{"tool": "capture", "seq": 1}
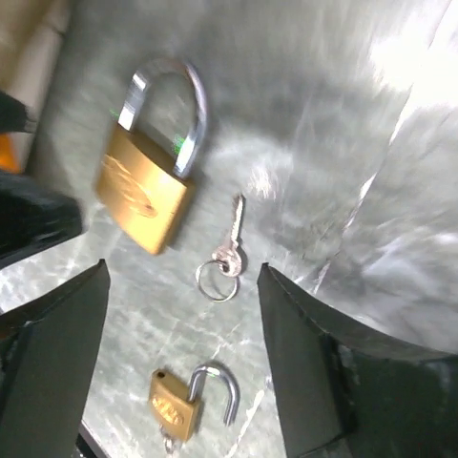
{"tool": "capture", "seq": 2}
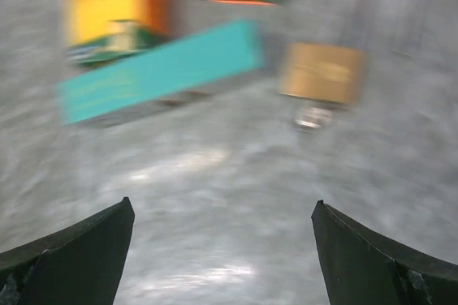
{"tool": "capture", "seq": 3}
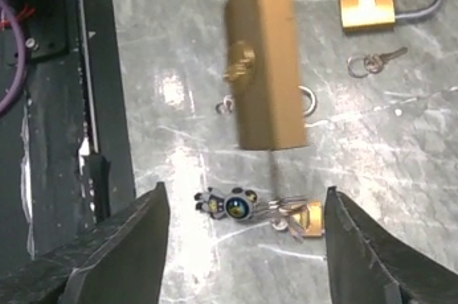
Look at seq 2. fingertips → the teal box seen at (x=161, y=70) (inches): 6.5
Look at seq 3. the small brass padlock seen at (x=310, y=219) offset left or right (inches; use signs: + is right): 1.8
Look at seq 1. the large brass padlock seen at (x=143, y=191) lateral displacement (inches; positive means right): -0.9
